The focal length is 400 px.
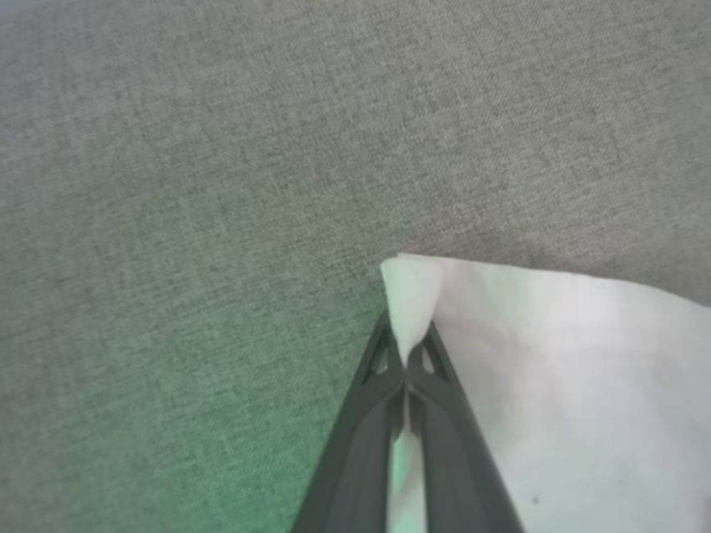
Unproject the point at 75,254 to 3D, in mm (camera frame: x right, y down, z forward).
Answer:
(-77, -3, 120)

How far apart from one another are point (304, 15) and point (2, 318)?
121 mm

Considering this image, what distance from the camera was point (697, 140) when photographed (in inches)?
4.27

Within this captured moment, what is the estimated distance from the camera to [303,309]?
0.373 ft

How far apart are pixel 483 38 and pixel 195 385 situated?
0.425ft

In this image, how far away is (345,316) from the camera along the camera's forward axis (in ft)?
0.370

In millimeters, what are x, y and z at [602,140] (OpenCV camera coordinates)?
(74, -38, 109)

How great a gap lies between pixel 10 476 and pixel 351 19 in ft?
0.534

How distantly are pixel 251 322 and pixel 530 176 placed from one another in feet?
0.294

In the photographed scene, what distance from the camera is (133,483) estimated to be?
0.386 ft

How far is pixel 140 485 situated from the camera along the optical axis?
11.8cm

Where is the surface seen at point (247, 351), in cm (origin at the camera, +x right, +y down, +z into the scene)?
(-2.9, 2.3, 11.5)

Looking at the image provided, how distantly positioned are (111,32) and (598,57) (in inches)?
5.76

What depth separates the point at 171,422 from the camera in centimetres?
11.6

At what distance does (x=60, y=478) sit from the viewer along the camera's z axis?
119mm

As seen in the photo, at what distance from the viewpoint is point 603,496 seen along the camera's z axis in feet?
0.327

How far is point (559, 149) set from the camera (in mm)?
110

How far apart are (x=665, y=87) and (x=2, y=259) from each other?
203mm
